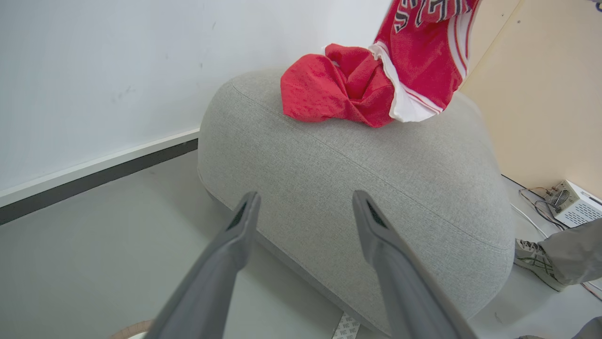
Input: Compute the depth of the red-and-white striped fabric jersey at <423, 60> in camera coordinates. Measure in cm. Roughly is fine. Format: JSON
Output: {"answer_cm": 31}
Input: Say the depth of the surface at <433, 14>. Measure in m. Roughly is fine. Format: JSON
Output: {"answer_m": 0.28}
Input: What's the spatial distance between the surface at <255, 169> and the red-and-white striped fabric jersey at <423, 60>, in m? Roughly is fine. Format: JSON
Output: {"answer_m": 0.29}
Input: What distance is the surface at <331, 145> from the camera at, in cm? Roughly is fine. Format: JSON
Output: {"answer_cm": 33}
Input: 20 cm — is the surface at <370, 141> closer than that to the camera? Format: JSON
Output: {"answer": false}
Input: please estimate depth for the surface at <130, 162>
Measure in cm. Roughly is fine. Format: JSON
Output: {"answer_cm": 56}
